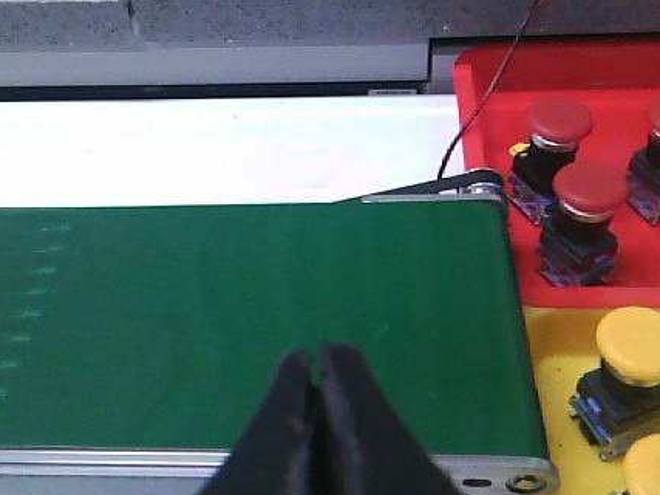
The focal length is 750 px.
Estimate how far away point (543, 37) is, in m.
0.553
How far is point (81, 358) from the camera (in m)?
0.357
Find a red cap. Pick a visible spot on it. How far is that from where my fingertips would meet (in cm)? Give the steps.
Where the fingertips would meet: at (326, 407), depth ≈ 11.7 cm
Red cap: at (558, 118), depth ≈ 44.2 cm
Forward = object depth - fingertip depth = 44.2 - 11.7 = 32.5 cm
Right of the fingertips ≈ 13.7 cm
Down from the fingertips ≈ -8.0 cm
Straight-line distance = √(forward² + right² + down²) = √(32.5² + 13.7² + (-8.0)²) = 36.2 cm
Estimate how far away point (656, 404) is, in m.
0.345
